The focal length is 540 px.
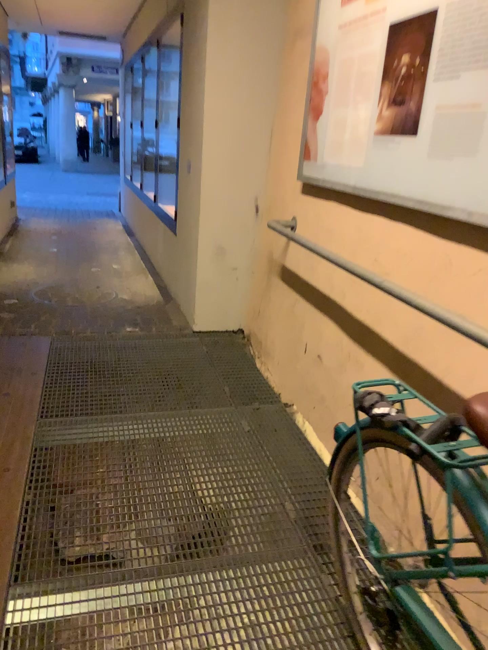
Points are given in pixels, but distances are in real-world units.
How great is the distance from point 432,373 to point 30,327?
109 inches

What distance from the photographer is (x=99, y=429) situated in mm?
2434

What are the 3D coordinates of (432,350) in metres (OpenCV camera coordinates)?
(0.63, 0.11, 1.78)

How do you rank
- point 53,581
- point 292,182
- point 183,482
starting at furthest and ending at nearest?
point 292,182
point 183,482
point 53,581

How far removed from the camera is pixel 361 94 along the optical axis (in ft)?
7.27

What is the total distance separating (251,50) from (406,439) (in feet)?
9.30

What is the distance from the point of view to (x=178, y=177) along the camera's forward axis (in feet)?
13.6

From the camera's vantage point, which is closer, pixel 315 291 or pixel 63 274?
pixel 315 291

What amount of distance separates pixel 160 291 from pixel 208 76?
1820 millimetres

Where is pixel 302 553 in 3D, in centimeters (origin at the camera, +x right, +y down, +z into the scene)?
(20, 78, 178)

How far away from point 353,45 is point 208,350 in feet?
6.35

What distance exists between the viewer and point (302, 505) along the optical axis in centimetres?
202

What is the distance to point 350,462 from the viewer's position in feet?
4.58

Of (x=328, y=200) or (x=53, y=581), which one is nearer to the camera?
(x=53, y=581)

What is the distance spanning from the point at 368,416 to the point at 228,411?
151cm

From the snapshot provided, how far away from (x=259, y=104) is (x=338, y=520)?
2.70 meters

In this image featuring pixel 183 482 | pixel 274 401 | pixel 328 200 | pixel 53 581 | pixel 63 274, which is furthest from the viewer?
pixel 63 274

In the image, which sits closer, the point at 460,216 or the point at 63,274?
the point at 460,216

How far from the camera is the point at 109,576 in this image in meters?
1.64

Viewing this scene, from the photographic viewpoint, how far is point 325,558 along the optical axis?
1697mm

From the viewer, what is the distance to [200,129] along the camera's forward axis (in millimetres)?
3324

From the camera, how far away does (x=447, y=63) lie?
1.65 meters

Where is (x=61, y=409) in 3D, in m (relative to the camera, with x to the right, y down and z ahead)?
(-0.87, 0.44, 2.57)
